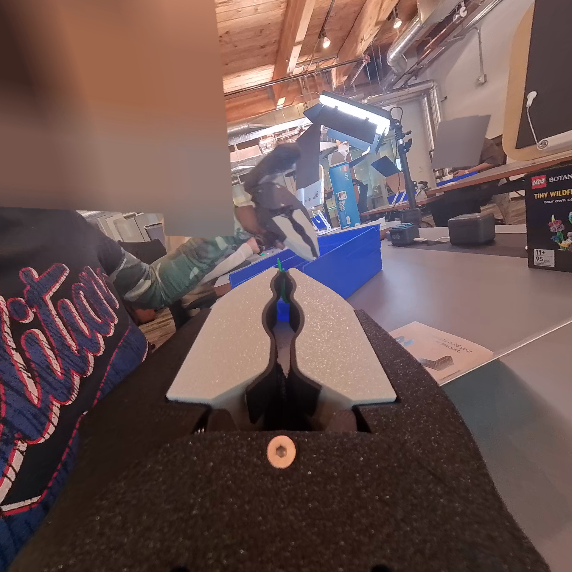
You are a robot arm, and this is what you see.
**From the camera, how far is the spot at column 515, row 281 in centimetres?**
The depth is 33.0 cm.

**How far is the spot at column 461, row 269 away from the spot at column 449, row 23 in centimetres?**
approx 487.4 cm

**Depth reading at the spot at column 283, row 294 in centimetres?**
13.2 cm or so.

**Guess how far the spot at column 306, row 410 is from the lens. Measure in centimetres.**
It's roughly 7.5 cm from the lens.

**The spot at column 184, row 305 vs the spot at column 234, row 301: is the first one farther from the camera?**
yes

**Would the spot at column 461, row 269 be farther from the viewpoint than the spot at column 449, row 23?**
no

